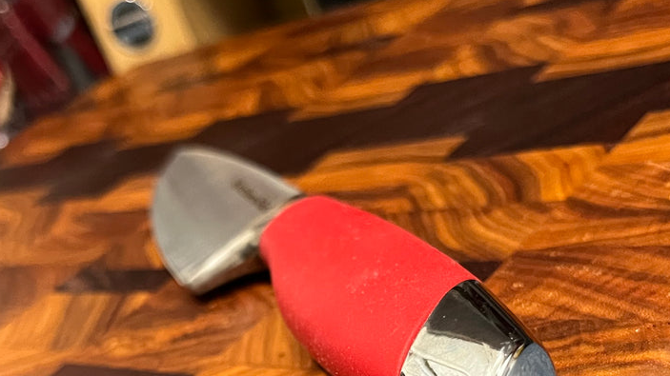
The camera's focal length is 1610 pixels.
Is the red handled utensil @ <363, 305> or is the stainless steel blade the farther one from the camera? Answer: stainless steel blade
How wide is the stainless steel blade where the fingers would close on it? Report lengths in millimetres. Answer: 40
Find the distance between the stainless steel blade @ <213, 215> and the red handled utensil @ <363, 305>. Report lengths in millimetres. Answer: 129
